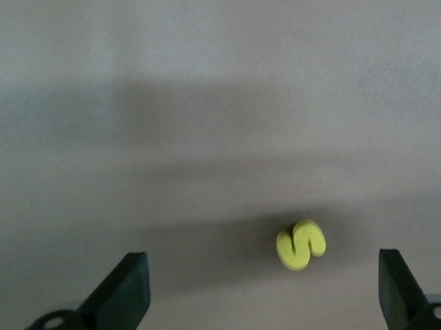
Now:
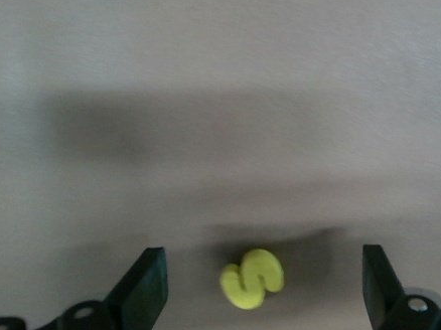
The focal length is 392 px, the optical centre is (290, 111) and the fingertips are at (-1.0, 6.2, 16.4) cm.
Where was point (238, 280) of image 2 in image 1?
[291, 245]
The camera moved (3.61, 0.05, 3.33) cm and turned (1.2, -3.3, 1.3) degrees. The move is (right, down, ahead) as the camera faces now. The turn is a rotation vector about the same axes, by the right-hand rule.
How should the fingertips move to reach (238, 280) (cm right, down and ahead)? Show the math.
Match in image 1: (291, 245)
Lens distortion: small
With the camera's turn undone = (291, 245) rotated by (-1.2, 3.3, -1.3) degrees = (317, 254)
Shift in x = 317 - 238 = 79 px
Pixels from centre = 317 - 290 = 27 px
Depth = (focal length * move right - pixels from centre * move ahead) / shift = (392 * 3.61 - 27 * 3.33) / 79 = (1415.12 - 89.91) / 79 = 1325.21 / 79 = 16.8 cm
Right of the camera = (x - centre x) * depth / focal length = (238 - 290) * 16.8 / 392 = -2.2 cm
Down from the camera = (y - centre y) * depth / focal length = (280 - 111) * 16.8 / 392 = 7.2 cm
Offset = (right, down, depth) - fingertips = (-2.2, 7.2, 16.8) - (-1.0, 6.2, 16.4) = (-1.2, 1.0, 0.4) cm
Between the fingers? maybe
